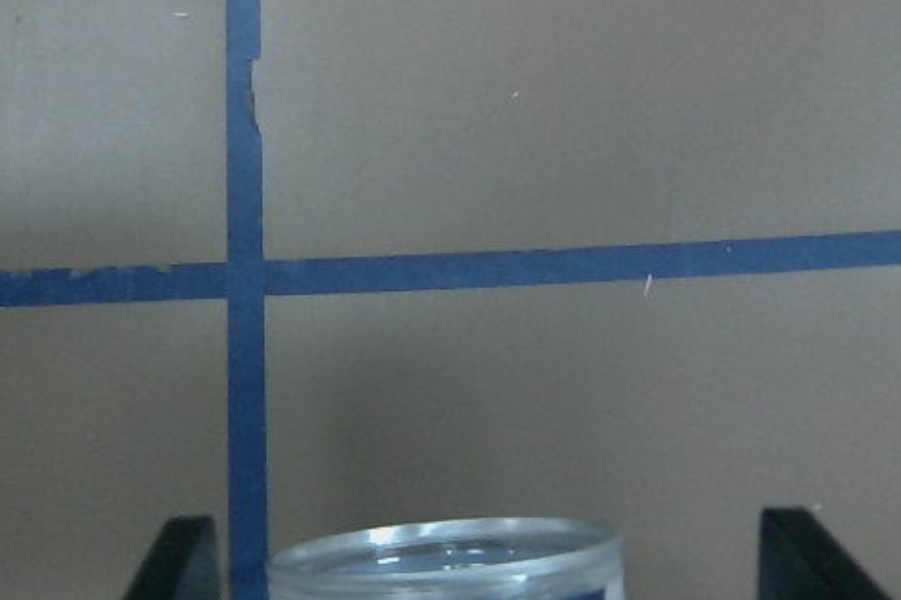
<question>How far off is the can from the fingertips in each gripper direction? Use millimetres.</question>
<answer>Left by 0mm / down by 7mm / back by 7mm.</answer>
